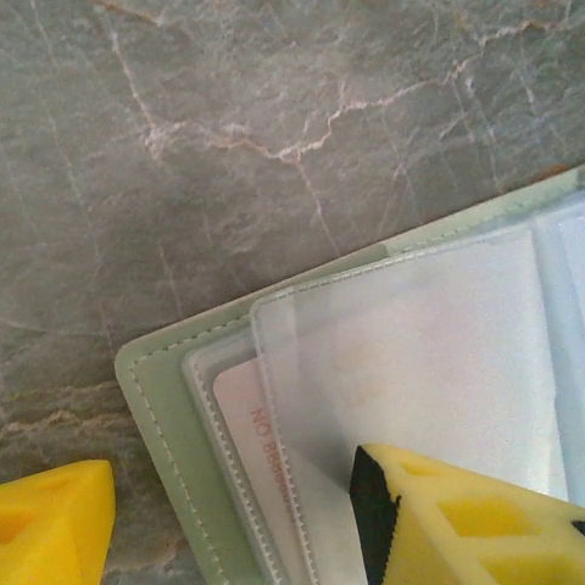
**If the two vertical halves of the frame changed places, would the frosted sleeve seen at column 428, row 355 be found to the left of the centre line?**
yes

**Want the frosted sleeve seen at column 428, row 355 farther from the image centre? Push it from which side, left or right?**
left

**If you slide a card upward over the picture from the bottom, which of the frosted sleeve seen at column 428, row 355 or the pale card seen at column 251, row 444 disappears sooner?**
the pale card

